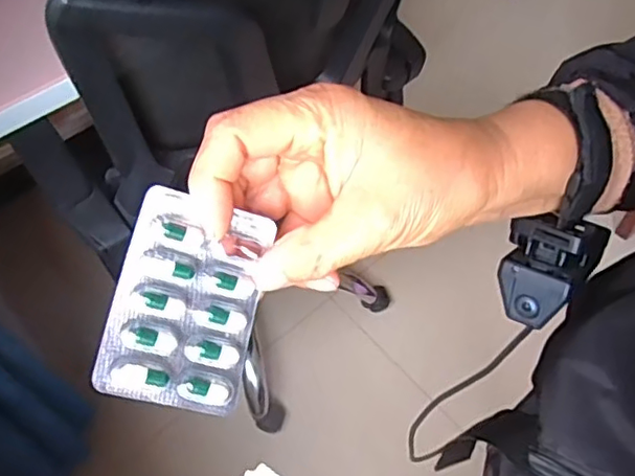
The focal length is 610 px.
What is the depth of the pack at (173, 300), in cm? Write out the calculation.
Opposite edges: (182, 192), (126, 399)
Physical span ~ 8.4 cm
Apparent span = sqrt((182 - 126)**2 + (399 - 192)**2) = 214 px
Distance = focal length * physical span / apparent span = 610 * 8.4 / 214 = 23.9 cm
